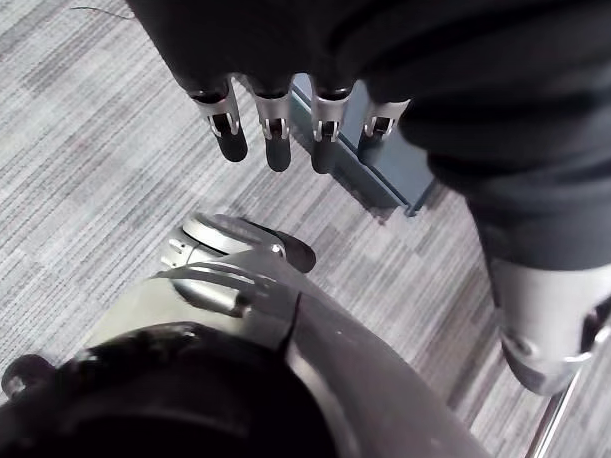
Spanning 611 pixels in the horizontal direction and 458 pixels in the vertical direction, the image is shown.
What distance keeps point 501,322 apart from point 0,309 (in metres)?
0.665

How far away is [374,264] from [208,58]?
614 millimetres

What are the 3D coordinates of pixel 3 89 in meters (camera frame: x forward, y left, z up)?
(0.487, 0.474, 0.219)

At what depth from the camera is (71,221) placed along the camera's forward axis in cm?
50.8

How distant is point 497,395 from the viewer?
0.755 m

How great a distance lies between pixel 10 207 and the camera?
0.485m

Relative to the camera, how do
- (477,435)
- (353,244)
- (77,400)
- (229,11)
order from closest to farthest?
(229,11)
(77,400)
(353,244)
(477,435)

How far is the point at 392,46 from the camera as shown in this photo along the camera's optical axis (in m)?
0.061

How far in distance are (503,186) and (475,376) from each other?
840mm

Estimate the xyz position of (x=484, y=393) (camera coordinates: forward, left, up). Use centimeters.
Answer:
(74.2, -45.1, -41.4)

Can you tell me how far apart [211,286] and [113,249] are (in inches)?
18.28

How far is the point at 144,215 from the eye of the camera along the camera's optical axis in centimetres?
53.8

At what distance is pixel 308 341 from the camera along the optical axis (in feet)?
0.426

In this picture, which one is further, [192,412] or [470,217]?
[470,217]

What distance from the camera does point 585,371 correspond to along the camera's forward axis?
0.857m

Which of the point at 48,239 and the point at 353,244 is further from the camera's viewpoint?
the point at 353,244

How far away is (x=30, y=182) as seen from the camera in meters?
0.494

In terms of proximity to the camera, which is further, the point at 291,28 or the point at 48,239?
the point at 48,239

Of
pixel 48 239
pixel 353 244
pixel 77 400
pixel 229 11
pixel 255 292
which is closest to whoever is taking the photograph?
pixel 229 11

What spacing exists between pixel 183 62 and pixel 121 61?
578 mm

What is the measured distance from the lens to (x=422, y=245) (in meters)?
0.696

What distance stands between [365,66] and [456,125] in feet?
0.080

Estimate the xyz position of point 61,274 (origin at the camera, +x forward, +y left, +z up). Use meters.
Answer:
(0.501, 0.396, -0.074)
